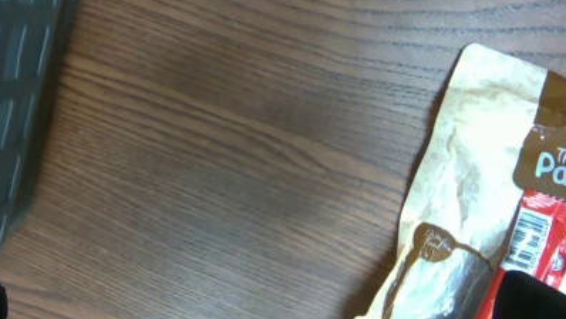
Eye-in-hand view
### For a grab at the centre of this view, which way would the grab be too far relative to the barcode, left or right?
left

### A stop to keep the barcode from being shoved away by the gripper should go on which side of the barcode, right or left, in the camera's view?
right

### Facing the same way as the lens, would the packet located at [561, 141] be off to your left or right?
right

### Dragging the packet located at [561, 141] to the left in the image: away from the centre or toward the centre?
toward the centre

